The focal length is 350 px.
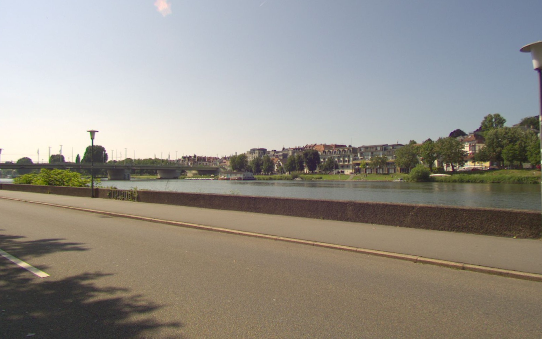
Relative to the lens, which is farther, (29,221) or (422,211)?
(29,221)

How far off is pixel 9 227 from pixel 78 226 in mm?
1894

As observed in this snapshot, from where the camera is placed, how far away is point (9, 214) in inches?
531

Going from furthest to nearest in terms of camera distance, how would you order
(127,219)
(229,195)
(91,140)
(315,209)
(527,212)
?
(91,140), (229,195), (127,219), (315,209), (527,212)

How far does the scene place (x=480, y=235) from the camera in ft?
26.2

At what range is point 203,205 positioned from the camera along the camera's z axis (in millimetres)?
14113

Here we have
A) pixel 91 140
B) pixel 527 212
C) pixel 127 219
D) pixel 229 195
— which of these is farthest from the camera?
pixel 91 140

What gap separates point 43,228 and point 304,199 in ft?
25.3

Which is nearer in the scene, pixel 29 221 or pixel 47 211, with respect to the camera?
pixel 29 221

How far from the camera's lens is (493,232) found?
793 centimetres

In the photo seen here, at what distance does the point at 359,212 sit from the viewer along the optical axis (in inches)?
389

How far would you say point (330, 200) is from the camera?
10815mm

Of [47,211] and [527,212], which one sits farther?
[47,211]

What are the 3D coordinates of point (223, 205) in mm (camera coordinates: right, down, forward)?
(-1842, 1324, 13379)

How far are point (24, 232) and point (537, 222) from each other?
12.1 meters

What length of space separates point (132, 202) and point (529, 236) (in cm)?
1604

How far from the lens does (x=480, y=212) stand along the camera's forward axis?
8040 millimetres

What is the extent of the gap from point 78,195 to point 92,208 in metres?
7.72

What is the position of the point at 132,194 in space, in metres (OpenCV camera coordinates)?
(-7.09, 1.22, 17.62)

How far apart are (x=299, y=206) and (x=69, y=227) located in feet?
22.6

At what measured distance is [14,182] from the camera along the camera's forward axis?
3305cm

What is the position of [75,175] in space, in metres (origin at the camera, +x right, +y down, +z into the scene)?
(-15.53, 0.49, 27.23)

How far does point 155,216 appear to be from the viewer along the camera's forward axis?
1204 cm
